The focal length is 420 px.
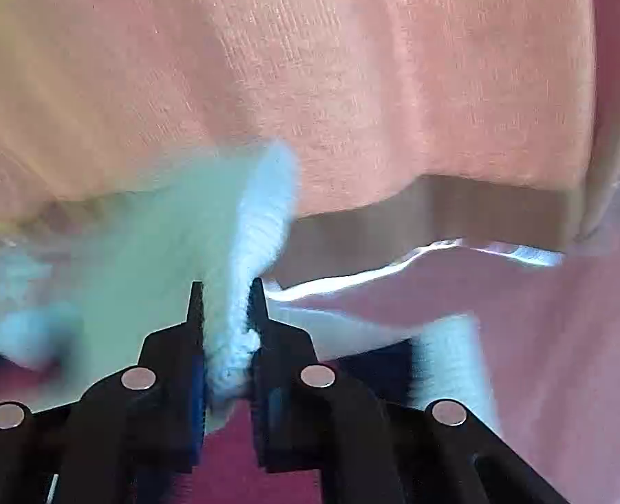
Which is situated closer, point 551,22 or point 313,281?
point 551,22

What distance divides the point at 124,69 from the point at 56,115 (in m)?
0.09

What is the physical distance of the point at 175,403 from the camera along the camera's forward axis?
3.03 inches

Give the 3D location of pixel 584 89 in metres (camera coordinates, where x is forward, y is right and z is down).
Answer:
(0.225, 0.187, -0.095)

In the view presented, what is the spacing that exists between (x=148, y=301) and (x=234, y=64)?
0.14 m

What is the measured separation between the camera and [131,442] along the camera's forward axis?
0.216 ft

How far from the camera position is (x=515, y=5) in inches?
7.79

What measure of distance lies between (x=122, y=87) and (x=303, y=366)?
297 mm

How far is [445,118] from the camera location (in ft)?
0.86

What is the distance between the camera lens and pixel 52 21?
24.5 cm

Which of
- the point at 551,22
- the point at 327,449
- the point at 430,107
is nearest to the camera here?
the point at 327,449

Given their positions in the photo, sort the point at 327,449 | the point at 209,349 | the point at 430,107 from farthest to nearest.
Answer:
the point at 430,107 > the point at 209,349 > the point at 327,449

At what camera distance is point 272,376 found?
86mm

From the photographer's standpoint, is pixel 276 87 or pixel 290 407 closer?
pixel 290 407

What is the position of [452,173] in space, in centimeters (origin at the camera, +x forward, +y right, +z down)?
(28.9, 10.3, -5.2)

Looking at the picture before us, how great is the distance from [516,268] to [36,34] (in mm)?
429

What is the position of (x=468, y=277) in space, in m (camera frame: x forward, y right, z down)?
(0.327, 0.128, 0.023)

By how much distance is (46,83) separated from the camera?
0.28 m

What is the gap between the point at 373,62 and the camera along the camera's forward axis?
0.784 feet

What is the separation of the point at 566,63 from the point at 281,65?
180 mm

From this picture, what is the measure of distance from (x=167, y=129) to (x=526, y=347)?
12.89 inches

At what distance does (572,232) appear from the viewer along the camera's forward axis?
12.24 inches
